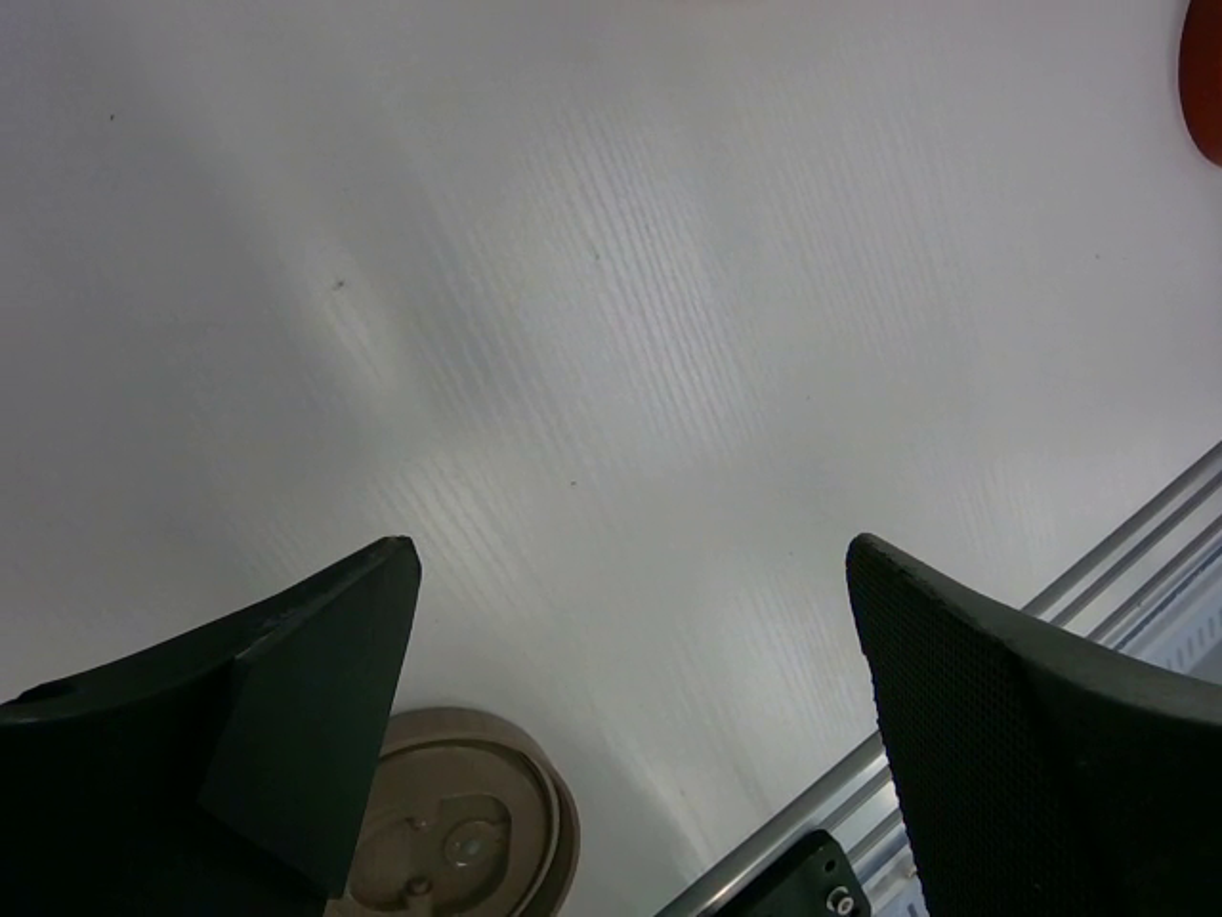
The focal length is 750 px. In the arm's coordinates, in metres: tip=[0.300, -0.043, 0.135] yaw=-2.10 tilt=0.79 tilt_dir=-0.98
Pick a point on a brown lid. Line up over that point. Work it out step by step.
Brown lid: at (468, 831)
Where the gripper would land: (488, 459)
Gap right in the picture ≈ -0.013 m
Gap up in the picture ≈ -0.143 m
Picture right, in the arm's axes = (cos(yaw), sin(yaw)) = (cos(-2.10), sin(-2.10)) = (-0.505, -0.863)
Picture up, in the arm's axes = (-sin(yaw), cos(yaw)) = (0.863, -0.505)
Move = gap right × picture right + gap up × picture up = -0.013 × (-0.505, -0.863) + (-0.143) × (0.863, -0.505) = (-0.117, 0.083) m
New position = tip + move = (0.300, -0.043) + (-0.117, 0.083) = (0.183, 0.040) m
Distance to move = √((-0.117)² + 0.083²) = 0.143 m
Lined up before moving (within 0.02 m)? 0.143 ≥ 0.02, so no
